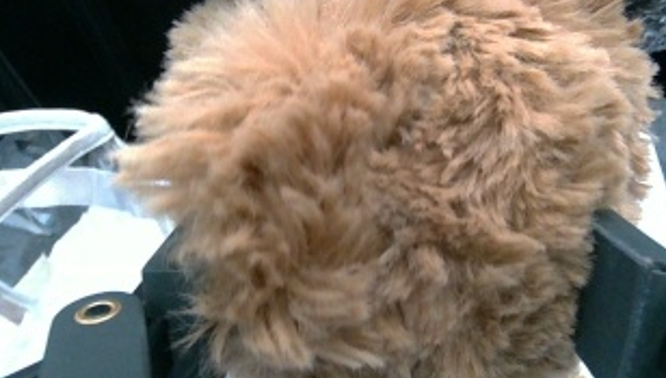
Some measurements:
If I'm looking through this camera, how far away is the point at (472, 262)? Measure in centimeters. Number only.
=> 7.4
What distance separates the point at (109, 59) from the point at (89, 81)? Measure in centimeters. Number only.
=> 14.1
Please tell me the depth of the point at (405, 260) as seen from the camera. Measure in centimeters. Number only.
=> 7.3
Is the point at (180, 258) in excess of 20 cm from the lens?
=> no
